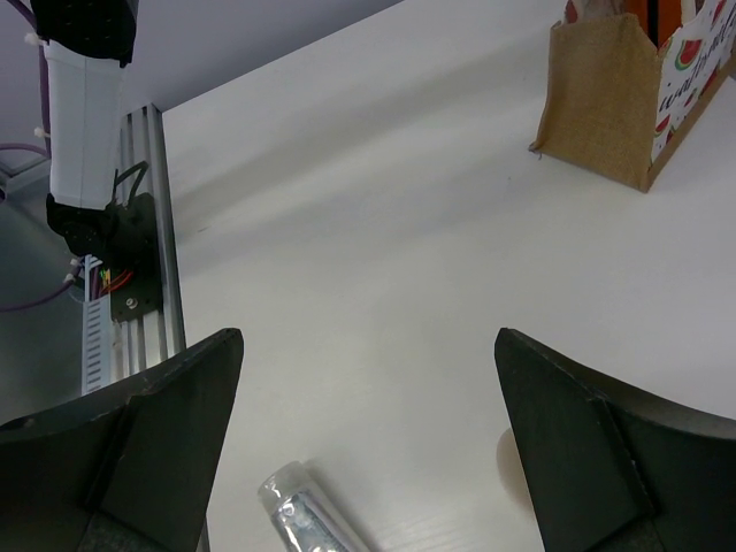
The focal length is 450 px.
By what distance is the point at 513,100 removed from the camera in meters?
0.574

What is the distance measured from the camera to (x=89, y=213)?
0.497m

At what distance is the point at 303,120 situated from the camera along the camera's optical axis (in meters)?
0.657

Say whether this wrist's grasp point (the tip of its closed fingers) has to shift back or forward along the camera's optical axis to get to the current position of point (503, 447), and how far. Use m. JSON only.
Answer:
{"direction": "forward", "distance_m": 0.252}

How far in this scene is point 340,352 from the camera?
1.579 feet

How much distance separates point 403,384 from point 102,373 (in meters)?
0.374

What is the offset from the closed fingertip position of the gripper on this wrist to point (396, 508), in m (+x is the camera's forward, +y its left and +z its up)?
(0.252, -0.023, -0.185)

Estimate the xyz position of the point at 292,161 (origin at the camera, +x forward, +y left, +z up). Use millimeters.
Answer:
(625, 111, 166)

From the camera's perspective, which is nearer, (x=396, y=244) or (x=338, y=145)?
(x=396, y=244)

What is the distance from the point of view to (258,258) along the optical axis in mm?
566

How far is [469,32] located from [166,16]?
45.6 centimetres

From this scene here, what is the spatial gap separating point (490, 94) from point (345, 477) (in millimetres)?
495

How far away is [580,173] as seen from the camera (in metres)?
0.504

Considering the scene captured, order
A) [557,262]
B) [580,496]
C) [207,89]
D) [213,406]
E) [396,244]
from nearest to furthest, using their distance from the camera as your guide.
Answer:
[580,496]
[213,406]
[557,262]
[396,244]
[207,89]

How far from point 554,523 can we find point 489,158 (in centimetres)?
49.6

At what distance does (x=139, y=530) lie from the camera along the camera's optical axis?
8.6 centimetres

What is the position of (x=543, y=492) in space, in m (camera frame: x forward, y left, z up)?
(0.110, -0.042, -0.052)

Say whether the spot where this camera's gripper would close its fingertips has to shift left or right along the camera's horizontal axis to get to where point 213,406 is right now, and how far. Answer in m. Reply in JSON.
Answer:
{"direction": "left", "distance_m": 0.043}

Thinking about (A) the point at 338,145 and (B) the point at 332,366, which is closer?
(B) the point at 332,366

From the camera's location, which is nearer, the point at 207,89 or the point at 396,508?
the point at 396,508

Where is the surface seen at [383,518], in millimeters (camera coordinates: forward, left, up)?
(401, -10, -212)

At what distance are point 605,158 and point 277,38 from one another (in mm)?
564

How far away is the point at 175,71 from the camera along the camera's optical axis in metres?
0.747

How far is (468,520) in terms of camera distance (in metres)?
0.384

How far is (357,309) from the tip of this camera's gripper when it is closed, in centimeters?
35.0

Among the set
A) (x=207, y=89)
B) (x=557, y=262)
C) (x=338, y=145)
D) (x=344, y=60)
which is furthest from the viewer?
(x=207, y=89)

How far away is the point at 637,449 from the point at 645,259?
44.0 cm
